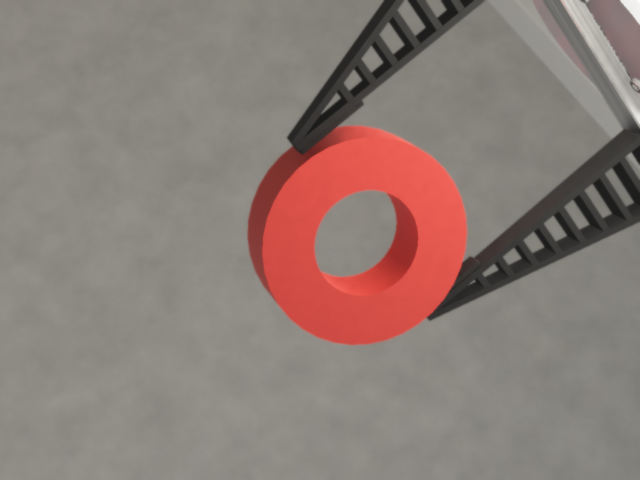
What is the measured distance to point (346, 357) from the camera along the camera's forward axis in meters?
1.61

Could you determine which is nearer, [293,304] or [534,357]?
[293,304]

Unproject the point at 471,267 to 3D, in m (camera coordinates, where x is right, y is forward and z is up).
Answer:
(0.047, 0.363, -0.008)

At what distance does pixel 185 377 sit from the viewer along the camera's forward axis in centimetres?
158.5

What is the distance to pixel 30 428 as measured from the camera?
1543 mm

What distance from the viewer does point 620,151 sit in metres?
0.37

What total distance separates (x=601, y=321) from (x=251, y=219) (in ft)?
4.49

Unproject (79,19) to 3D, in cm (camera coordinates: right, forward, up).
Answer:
(-38.5, 188.7, 35.3)

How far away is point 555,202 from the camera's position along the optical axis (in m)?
0.37

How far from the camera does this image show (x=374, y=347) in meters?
1.62

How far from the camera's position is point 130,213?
1.71 m

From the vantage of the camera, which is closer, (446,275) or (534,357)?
(446,275)

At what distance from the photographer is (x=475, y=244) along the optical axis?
1702 mm

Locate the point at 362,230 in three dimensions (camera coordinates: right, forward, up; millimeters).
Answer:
(62, 1708, 14)

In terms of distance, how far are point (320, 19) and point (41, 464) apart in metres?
0.83

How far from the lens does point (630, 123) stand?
367 millimetres

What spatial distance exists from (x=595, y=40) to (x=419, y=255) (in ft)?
0.27

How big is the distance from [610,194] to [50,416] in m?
1.29

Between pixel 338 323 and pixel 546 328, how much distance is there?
1.33 metres

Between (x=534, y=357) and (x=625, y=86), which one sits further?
(x=534, y=357)

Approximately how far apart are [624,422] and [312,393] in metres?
0.42
